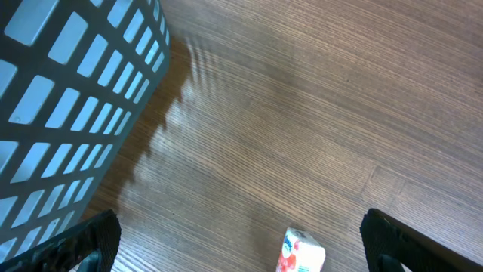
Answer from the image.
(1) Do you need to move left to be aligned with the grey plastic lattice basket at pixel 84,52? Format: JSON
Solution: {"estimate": true}
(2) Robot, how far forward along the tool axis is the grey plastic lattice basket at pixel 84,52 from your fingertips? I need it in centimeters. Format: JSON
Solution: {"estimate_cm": 7.6}
